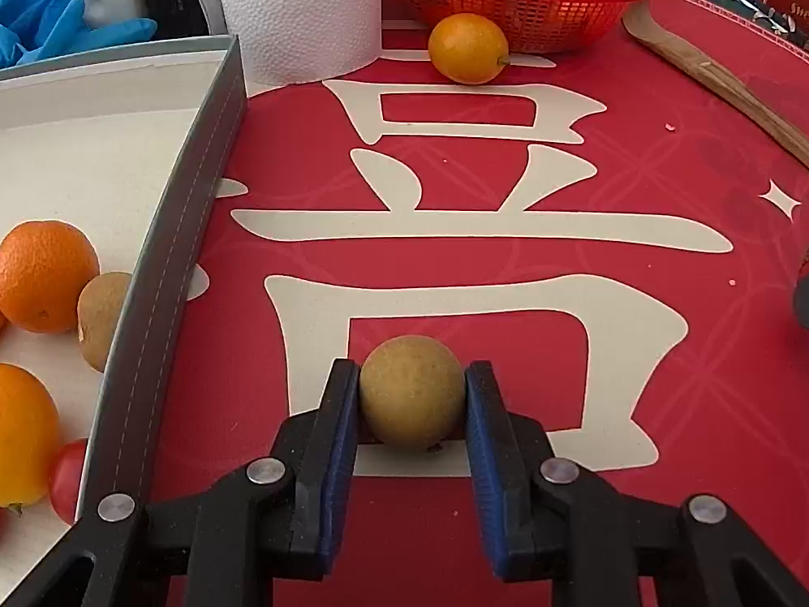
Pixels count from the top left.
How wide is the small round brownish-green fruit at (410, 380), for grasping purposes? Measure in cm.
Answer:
Approximately 2.3 centimetres.
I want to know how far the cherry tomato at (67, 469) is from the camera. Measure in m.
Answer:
0.087 metres, roughly.
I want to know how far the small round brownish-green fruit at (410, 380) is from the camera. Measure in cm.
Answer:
Somewhere near 10.4 centimetres.
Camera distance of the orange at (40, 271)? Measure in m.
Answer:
Approximately 0.109 metres.
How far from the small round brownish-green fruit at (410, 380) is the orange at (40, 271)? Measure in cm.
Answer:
Roughly 10.4 centimetres.
